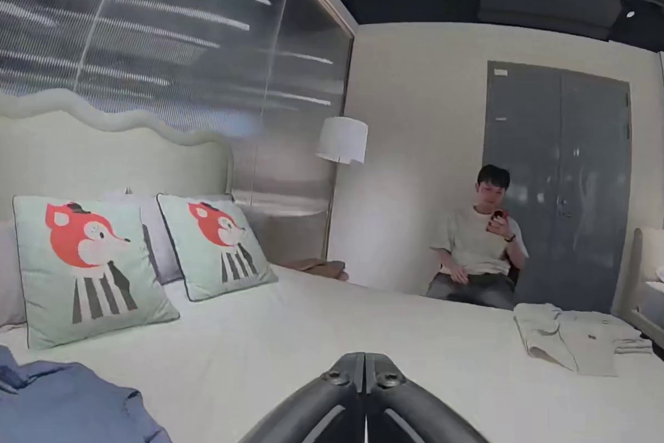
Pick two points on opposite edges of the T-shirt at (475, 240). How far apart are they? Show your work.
Real span ≈ 49.4 cm
Edge pixels: (442, 218), (510, 265)
Span in pixels = √((510 − 442)² + (265 − 218)²) = 83 px
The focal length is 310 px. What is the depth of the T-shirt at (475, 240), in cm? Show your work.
Distance from the camera = focal length × real span / span in pixels = 310 × 49.4 / 83 = 184.5 cm
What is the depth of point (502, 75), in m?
2.581
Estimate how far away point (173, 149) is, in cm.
121.2
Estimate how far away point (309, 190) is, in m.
2.579
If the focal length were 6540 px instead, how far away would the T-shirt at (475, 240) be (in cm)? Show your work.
Distance from the camera = focal length × real span / span in pixels = 6540 × 49.4 / 83 = 3892.5 cm
